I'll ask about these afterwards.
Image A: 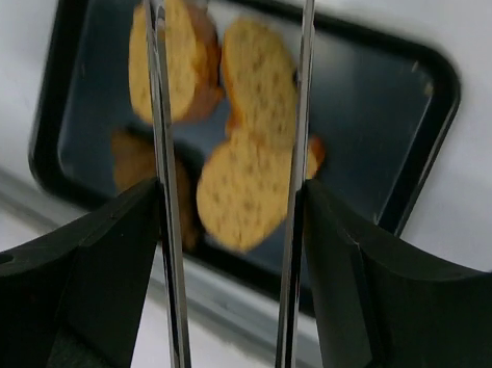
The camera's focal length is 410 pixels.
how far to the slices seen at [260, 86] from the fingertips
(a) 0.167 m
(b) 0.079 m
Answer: a
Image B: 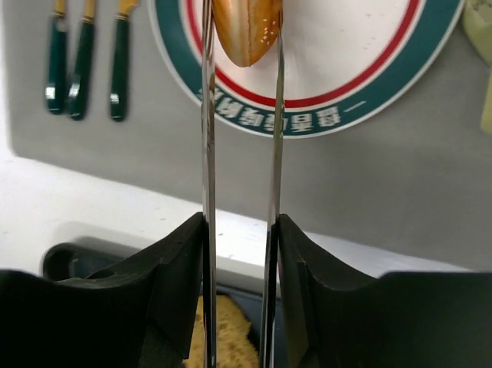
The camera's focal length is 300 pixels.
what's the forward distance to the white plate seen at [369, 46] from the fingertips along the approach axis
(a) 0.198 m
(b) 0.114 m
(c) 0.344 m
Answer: b
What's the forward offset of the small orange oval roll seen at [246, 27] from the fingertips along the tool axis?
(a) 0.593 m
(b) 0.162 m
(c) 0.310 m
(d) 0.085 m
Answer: d
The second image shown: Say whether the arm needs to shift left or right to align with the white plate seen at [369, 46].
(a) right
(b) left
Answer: a
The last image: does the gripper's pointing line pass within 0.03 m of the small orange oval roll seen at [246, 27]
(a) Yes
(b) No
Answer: b
